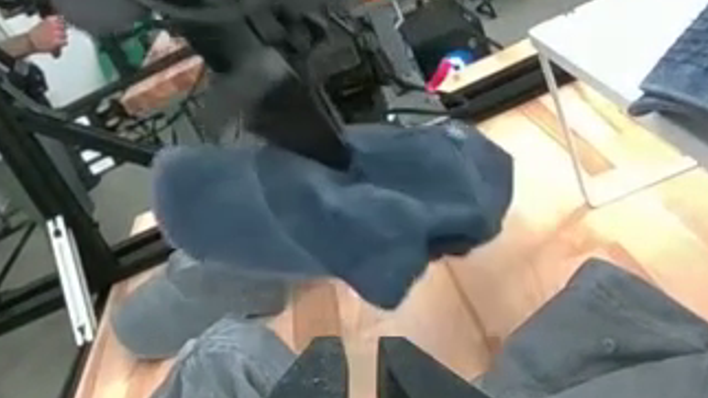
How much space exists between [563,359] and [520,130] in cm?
41.3

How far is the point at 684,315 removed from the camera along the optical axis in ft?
1.413

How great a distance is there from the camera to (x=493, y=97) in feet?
2.747

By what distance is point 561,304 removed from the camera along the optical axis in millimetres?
427

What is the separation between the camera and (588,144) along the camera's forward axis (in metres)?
0.688

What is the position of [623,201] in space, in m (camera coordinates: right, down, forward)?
(0.215, 0.003, 0.588)

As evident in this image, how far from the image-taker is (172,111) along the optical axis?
6.321 feet

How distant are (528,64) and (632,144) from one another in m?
0.233

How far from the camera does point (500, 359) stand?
410 millimetres

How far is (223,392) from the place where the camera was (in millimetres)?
396

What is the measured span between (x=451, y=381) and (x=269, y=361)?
0.342m

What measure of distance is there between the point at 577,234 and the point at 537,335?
0.604 ft

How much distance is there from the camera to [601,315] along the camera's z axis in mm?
411

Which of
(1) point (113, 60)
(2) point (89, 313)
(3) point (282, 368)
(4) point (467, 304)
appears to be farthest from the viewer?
(1) point (113, 60)

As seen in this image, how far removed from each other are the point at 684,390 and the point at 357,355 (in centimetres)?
26.0

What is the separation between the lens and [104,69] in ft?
6.933

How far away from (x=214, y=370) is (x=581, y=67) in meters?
0.288

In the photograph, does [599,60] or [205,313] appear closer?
[599,60]

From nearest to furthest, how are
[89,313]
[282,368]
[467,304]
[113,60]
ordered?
[282,368]
[467,304]
[89,313]
[113,60]

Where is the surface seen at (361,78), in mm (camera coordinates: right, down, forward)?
(7, -132, 803)

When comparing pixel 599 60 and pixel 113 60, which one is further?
pixel 113 60

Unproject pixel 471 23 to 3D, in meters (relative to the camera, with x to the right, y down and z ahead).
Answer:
(0.401, -0.603, 2.551)
